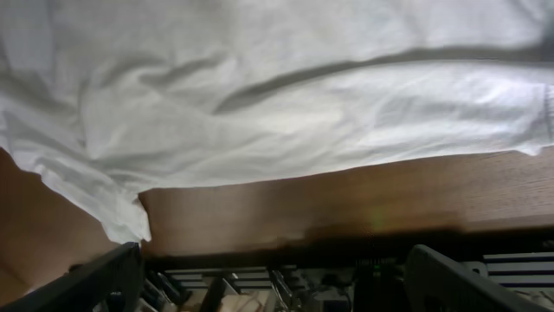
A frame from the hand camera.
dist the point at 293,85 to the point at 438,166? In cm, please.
Roughly 14.5cm
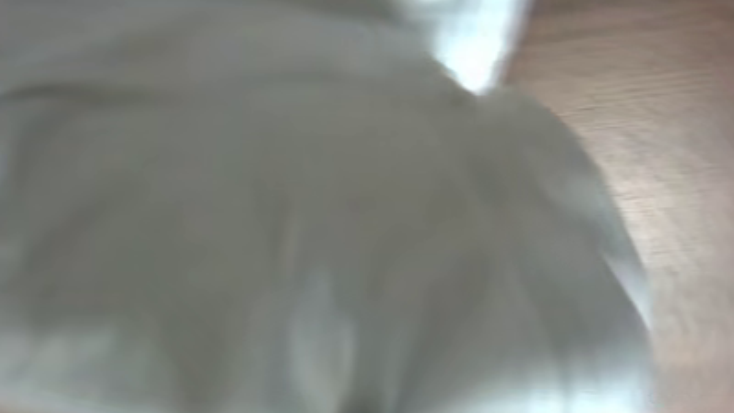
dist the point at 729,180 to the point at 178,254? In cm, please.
Roughly 24.9cm
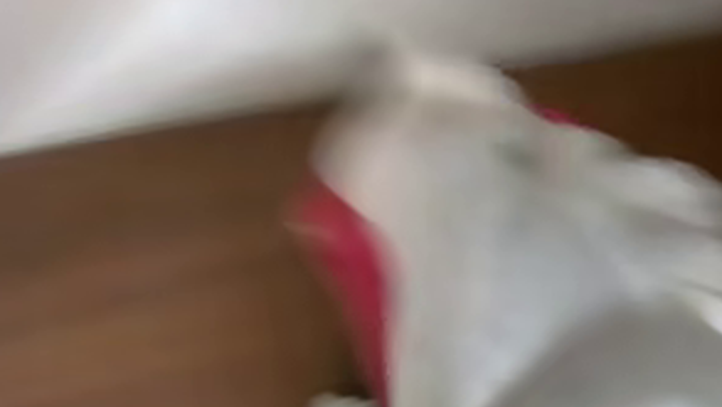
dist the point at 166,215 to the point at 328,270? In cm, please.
Roughly 9.6cm
